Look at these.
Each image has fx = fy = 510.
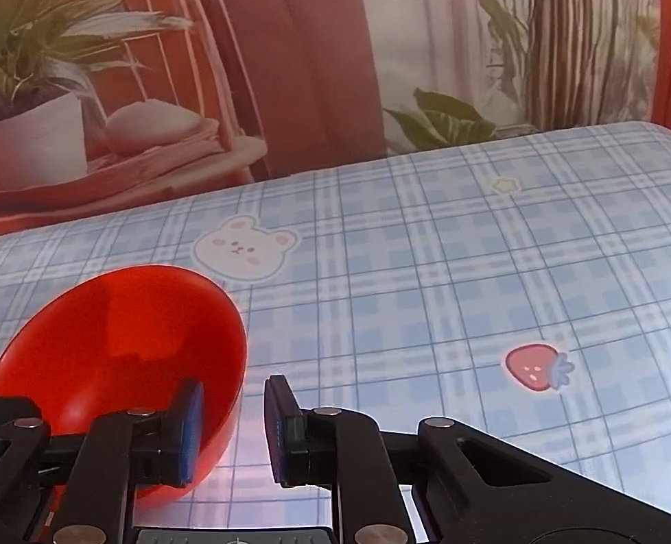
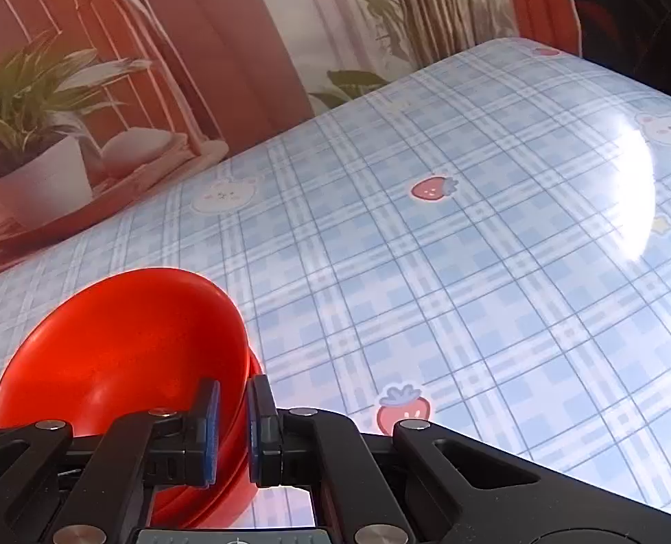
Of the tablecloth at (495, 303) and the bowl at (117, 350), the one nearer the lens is the bowl.
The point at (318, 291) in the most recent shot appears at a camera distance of 29.9cm.
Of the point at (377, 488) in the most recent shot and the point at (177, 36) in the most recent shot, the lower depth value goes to the point at (377, 488) in the most recent shot.
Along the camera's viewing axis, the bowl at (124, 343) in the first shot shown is 20.0cm out.
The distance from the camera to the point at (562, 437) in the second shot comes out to 19.3cm.
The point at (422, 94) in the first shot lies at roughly 43.6cm from the camera.
